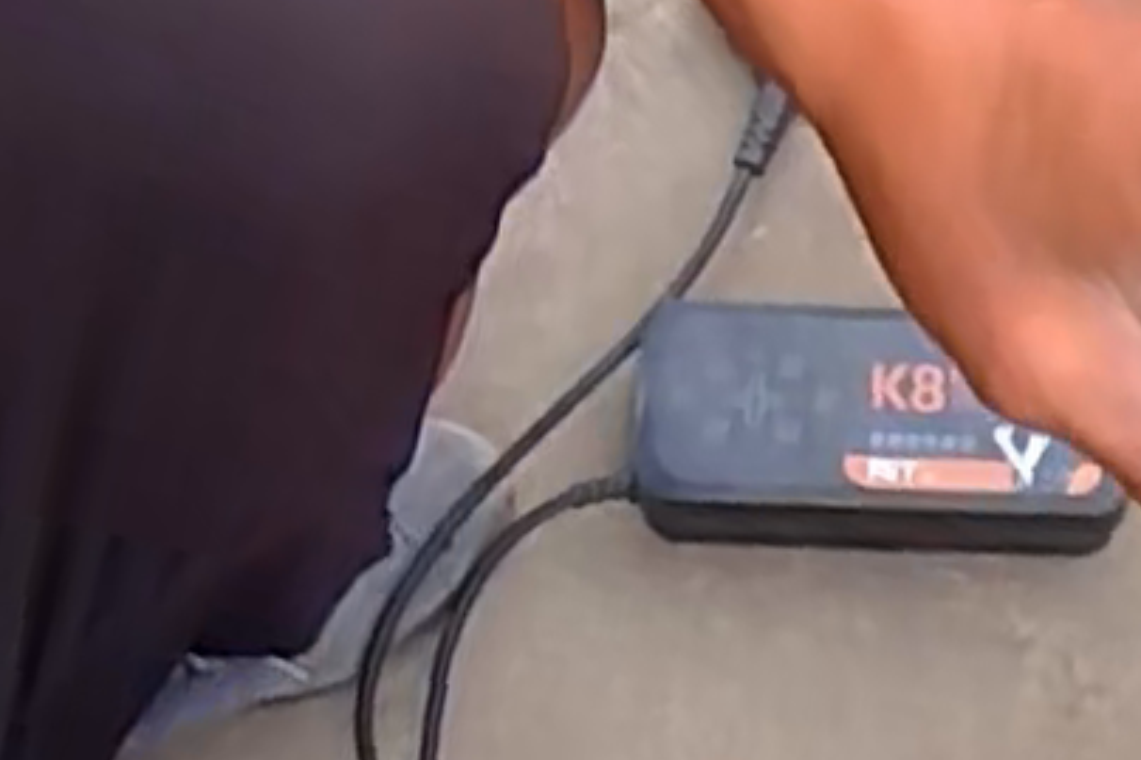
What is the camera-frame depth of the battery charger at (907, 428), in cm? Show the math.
Edge pixels: (626, 471), (1123, 493)
Real span across the view ≈ 18.5 cm
Span in the image = √((1123 - 626)² + (493 - 471)²) = 497 px
Focal length ≈ 1910 px
Depth = focal length × real span / span in the image = 1910 × 18.5 / 497 = 71.1 cm
